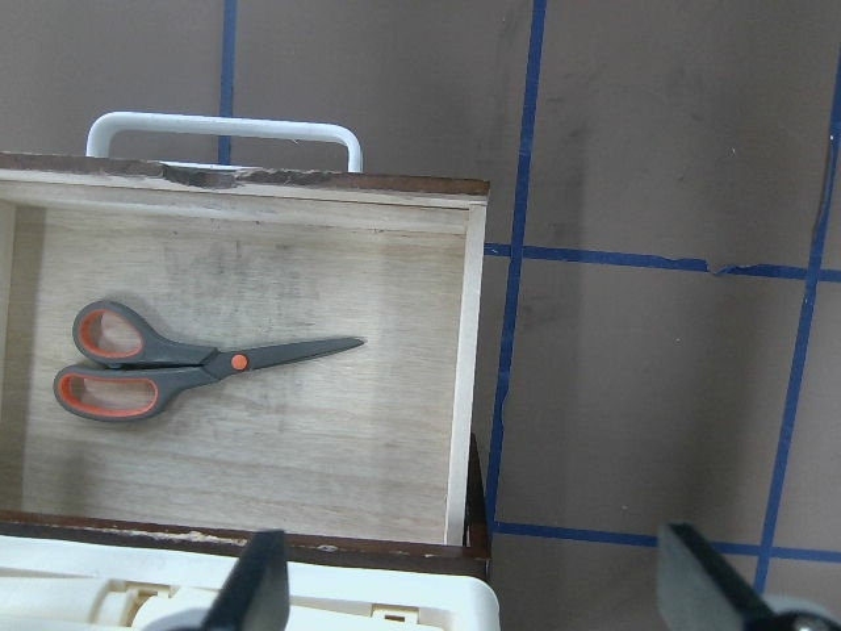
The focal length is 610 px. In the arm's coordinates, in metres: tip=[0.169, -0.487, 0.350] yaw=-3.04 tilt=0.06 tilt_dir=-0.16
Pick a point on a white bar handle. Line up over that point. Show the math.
White bar handle: pixel (112, 124)
Where the gripper would land: (463, 387)
Offset right in the picture ≈ -0.211 m
Offset up in the picture ≈ 0.162 m
Picture right, in the arm's axes = (cos(yaw), sin(yaw)) = (cos(-3.04), sin(-3.04)) = (-0.995, -0.101)
Picture up, in the arm's axes = (-sin(yaw), cos(yaw)) = (0.101, -0.995)
Move = offset right × picture right + offset up × picture up = -0.211 × (-0.995, -0.101) + 0.162 × (0.101, -0.995) = (0.226, -0.140) m
New position = tip + move = (0.169, -0.487) + (0.226, -0.140) = (0.395, -0.627) m
Length of the move = √(0.226² + (-0.140)²) = 0.266 m
Lined up to begin with (within 0.02 m)? 0.266 ≥ 0.02, so no
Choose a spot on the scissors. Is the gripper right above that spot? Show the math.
Scissors: pixel (150, 368)
Where the gripper would land: (463, 387)
Offset right in the picture ≈ -0.200 m
Offset up in the picture ≈ 0.011 m
Picture right, in the arm's axes = (cos(yaw), sin(yaw)) = (cos(-3.04), sin(-3.04)) = (-0.995, -0.101)
Picture up, in the arm's axes = (-sin(yaw), cos(yaw)) = (0.101, -0.995)
Move = offset right × picture right + offset up × picture up = -0.200 × (-0.995, -0.101) + 0.011 × (0.101, -0.995) = (0.200, 0.009) m
New position = tip + move = (0.169, -0.487) + (0.200, 0.009) = (0.369, -0.478) m
Length of the move = √(0.200² + 0.009²) = 0.200 m
Lined up (within 0.02 m)? 0.200 ≥ 0.02, so no
